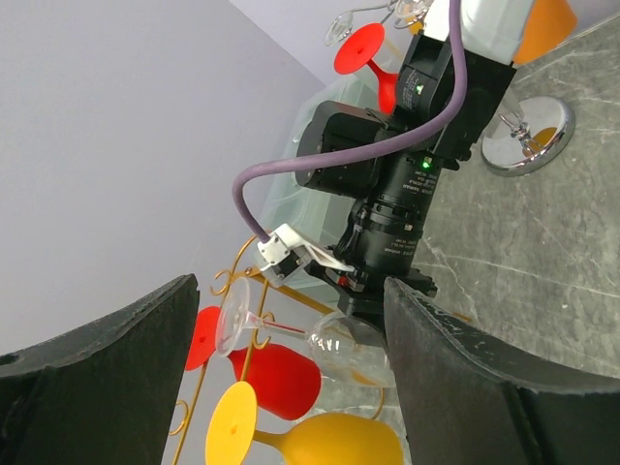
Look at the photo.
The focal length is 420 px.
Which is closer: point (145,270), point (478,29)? point (478,29)
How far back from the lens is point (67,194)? approx. 654 millimetres
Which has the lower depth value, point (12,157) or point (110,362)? point (110,362)
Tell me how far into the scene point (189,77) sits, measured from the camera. approx. 811 millimetres
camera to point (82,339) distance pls approx. 87 millimetres
